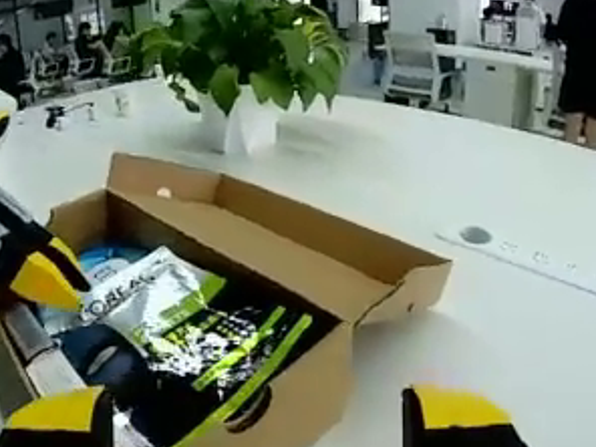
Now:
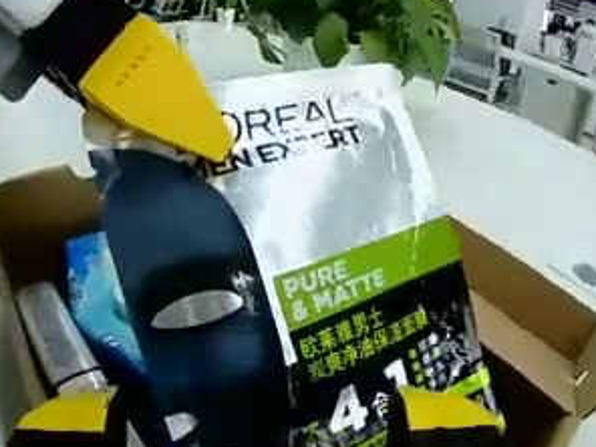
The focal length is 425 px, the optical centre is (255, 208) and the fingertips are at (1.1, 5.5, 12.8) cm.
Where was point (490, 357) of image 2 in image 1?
[292, 297]
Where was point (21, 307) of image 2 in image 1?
[5, 322]
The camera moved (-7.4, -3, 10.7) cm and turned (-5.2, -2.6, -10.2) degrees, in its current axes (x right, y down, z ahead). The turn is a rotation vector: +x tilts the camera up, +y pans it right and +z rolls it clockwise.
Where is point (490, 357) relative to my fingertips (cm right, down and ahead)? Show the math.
Match in image 1: (292, 297)
Lens distortion: too large to triangulate
Estimated depth ~ 14.7 cm
Right of the camera ~ 9.6 cm
Down from the camera ~ 6.1 cm
From the fingertips = (right, down, depth) - fingertips = (9.6, 6.1, 14.7) - (1.1, 5.5, 12.8) = (8.5, 0.6, 1.9) cm
Would closing now pinch that exact spot? no
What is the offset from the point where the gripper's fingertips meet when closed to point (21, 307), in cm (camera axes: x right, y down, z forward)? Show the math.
Match in image 1: (5, 322)
Lens distortion: large, but it mostly cancels out here
With the camera's turn undone = (5, 322) rotated by (5.2, 2.6, 10.2) degrees = (22, 237)
Shift in y = 237 - 307 = -70 px
Pixels from centre = 237 - 208 = 29 px
Depth = (focal length * move down - pixels from centre * move ahead) / shift = (425 * (-3) - 29 * 10.7) / (-70) = (-1275 - 310.3) / (-70) = -1585.3 / (-70) = 22.6 cm
Right of the camera ~ -14.2 cm
Down from the camera ~ 6.0 cm
From the fingertips = (right, down, depth) - fingertips = (-14.2, 6.0, 22.6) - (1.1, 5.5, 12.8) = (-15.3, 0.5, 9.8) cm
Would closing now pinch that exact spot? no
